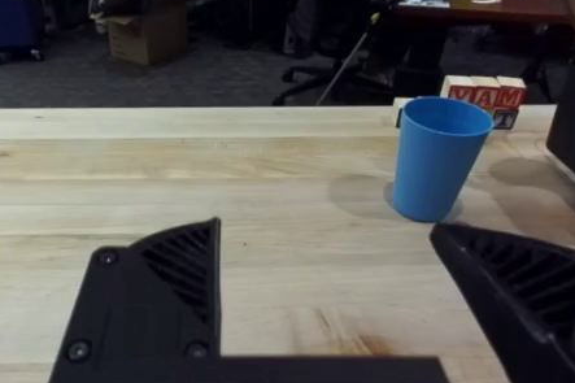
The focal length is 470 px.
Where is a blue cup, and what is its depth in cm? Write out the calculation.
Pixel: (425, 178)
Endpoints: (399, 213), (456, 100)
Apparent size = sqrt((456 - 399)^2 + (213 - 100)^2) = 127 px
True size: about 12.0 cm
Distance from the camera = focal length * true size / apparent size = 470 * 12.0 / 127 = 44.4 cm
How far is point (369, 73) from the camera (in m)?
2.300
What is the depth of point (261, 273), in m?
0.405
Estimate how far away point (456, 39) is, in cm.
349.1
